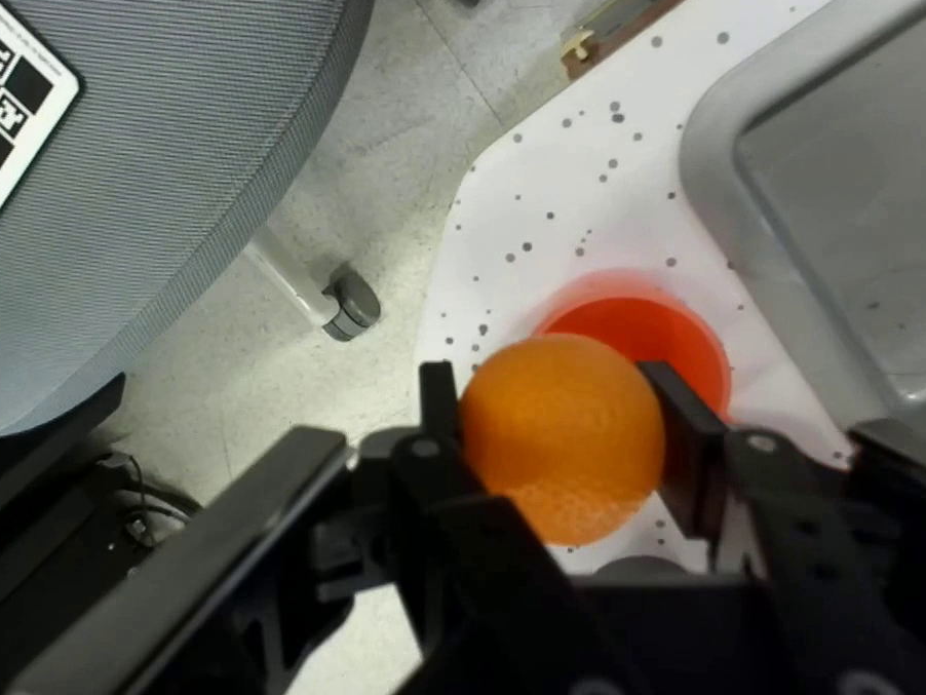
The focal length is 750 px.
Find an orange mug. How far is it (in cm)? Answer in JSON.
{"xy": [613, 308], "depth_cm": 22.5}
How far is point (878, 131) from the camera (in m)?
0.255
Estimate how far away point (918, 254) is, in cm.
26.7
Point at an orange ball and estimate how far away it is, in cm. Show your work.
Location: (563, 429)
Edges: (488, 359), (642, 502)
Size in pixels = √((642 - 488)² + (502 - 359)²) = 210 px
Actual size ≈ 4.0 cm
Depth = focal length × actual size / size in pixels = 750 × 4.0 / 210 = 14.3 cm
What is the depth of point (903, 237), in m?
0.266
